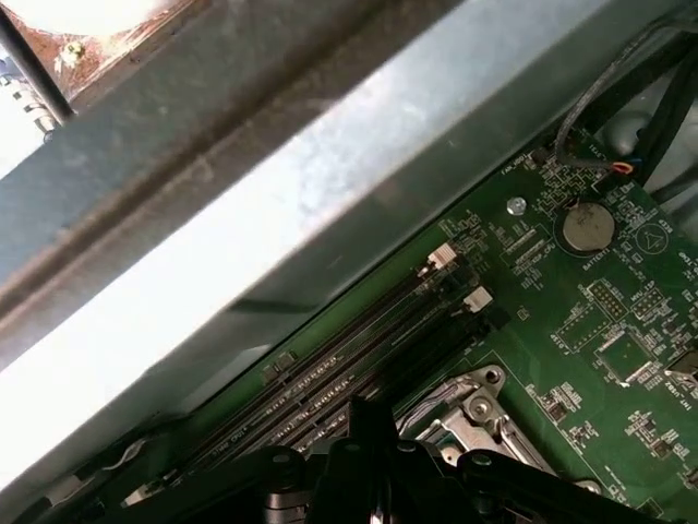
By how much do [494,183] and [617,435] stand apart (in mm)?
111

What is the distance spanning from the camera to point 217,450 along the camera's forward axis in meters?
0.18

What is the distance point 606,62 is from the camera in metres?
0.15

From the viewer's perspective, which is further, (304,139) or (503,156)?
(503,156)

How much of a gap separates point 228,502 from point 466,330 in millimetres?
113

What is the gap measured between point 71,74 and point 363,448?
22.8 cm

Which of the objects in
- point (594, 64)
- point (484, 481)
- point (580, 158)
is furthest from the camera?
point (580, 158)

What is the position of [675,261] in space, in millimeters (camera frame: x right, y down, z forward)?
(133, -4, 172)

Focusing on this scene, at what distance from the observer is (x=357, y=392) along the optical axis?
175 mm

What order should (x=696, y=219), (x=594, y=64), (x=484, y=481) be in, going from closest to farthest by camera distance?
(x=484, y=481)
(x=594, y=64)
(x=696, y=219)

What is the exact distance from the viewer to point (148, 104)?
0.03 metres

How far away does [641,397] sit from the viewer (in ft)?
0.55

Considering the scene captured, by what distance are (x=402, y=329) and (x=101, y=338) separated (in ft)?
0.49

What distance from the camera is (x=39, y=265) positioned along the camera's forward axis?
0.03 metres

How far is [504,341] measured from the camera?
0.17 m

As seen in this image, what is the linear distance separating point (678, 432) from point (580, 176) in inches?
4.24

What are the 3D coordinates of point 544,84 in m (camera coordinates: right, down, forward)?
(0.052, -0.049, 0.112)

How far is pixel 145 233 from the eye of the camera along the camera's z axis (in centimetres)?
3.2

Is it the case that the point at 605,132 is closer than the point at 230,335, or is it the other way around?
the point at 230,335

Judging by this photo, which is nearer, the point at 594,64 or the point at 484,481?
the point at 484,481

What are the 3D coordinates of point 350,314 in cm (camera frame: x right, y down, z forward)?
(0.2, 1.9, 18.1)

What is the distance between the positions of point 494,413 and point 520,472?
7.0cm

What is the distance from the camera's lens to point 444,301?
17.4cm
